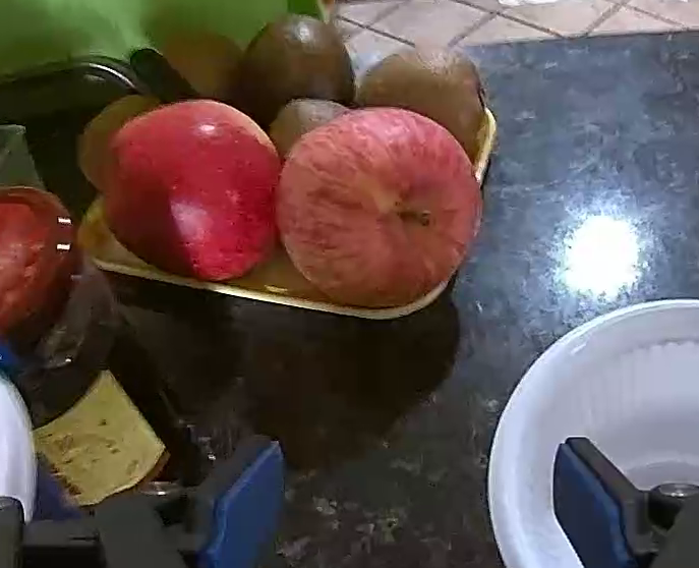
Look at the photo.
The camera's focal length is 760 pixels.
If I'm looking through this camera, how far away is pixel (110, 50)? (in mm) 470 mm
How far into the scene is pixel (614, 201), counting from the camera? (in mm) 357 mm
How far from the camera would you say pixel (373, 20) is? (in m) 2.363 m
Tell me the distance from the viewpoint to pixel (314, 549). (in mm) 270 mm
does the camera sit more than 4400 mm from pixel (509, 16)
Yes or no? no
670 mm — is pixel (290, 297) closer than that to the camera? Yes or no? yes
